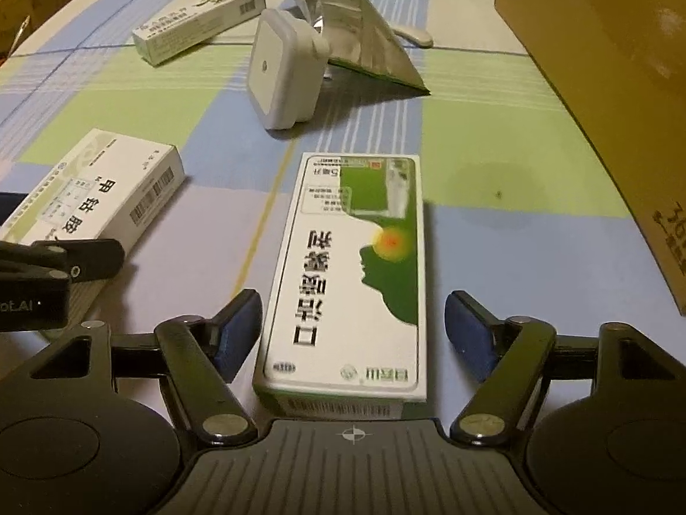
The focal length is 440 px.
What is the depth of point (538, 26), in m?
0.29
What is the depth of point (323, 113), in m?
0.28
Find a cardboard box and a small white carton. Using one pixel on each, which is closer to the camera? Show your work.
Cardboard box: pixel (342, 345), depth: about 12.1 cm
Small white carton: pixel (112, 183), depth: about 19.9 cm
Comparison: 12.1 < 19.9
Answer: cardboard box
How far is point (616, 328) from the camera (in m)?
0.08
